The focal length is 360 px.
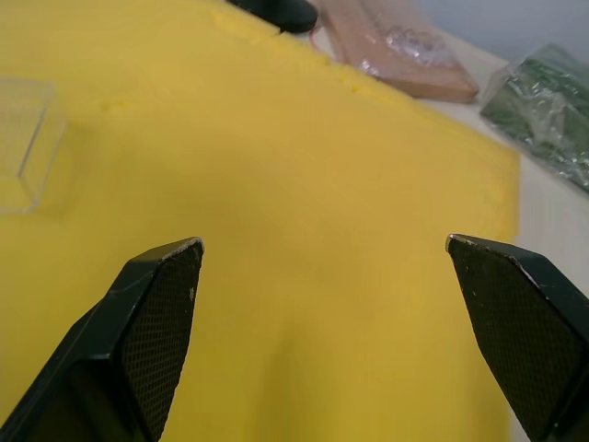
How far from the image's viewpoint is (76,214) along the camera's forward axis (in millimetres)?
154

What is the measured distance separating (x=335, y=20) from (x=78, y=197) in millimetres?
369

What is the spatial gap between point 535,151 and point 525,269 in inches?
13.69

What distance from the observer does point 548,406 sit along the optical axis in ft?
0.208

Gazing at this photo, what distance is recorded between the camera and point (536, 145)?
0.351 meters

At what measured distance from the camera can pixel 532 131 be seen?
34.7cm

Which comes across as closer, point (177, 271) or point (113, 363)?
point (113, 363)

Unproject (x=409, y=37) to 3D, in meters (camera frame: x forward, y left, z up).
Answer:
(0.431, -0.136, 0.215)

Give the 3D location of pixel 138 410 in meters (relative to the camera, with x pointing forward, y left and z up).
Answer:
(0.061, 0.026, -0.032)

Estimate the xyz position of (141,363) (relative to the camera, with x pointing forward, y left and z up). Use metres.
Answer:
(0.062, 0.026, -0.025)

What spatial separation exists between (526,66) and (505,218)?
17.7cm

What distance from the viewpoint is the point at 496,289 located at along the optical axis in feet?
0.259

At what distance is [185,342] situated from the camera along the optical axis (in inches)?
3.33

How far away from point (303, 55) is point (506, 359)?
30.2 centimetres

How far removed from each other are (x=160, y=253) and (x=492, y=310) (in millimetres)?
74

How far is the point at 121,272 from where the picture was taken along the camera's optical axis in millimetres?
72

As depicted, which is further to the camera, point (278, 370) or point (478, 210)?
point (478, 210)

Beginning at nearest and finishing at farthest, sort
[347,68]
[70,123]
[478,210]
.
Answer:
[70,123], [478,210], [347,68]

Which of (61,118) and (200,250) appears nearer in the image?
(200,250)

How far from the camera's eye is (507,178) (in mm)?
288

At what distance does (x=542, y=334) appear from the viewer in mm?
64

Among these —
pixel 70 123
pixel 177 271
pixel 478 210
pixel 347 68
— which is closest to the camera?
pixel 177 271

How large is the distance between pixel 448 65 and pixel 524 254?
0.407 metres
